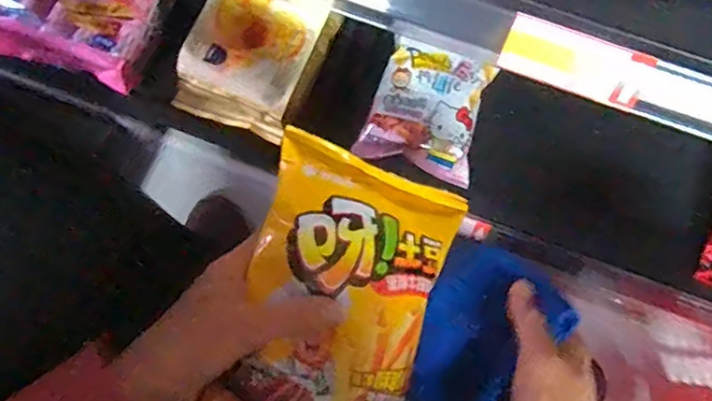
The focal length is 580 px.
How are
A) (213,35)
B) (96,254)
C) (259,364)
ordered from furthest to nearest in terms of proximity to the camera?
(96,254), (213,35), (259,364)

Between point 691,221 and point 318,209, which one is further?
point 691,221

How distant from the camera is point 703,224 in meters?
0.672

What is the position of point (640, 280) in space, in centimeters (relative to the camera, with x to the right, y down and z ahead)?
(33.8, 9.4, 71.2)

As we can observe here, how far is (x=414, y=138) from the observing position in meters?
0.626

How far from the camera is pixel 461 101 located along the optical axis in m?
0.620

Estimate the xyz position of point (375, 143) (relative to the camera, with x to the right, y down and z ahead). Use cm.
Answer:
(2.0, -6.3, 63.4)

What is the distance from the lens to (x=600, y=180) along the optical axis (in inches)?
29.39

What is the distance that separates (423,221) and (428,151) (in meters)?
0.221

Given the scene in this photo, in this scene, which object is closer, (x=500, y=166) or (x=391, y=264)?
(x=391, y=264)

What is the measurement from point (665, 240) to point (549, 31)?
431mm

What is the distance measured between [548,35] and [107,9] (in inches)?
18.88

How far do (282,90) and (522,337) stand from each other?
14.27 inches

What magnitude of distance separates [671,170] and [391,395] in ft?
1.613

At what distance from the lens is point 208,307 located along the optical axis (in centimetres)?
35.9

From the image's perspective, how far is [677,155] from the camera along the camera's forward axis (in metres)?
0.689

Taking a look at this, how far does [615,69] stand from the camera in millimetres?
373

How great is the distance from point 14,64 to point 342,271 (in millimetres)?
595

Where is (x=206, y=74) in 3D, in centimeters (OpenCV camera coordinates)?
(-16.2, -13.7, 62.2)

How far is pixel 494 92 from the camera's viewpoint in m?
0.809

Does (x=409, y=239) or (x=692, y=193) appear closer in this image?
(x=409, y=239)

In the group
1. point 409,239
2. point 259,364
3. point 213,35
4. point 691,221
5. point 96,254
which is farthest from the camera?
point 96,254

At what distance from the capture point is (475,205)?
82.2cm
